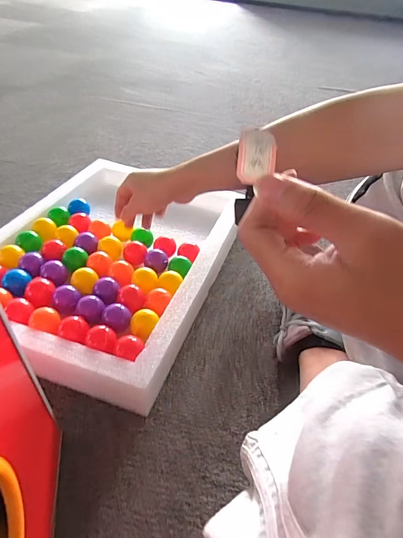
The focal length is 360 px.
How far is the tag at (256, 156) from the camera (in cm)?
18.1
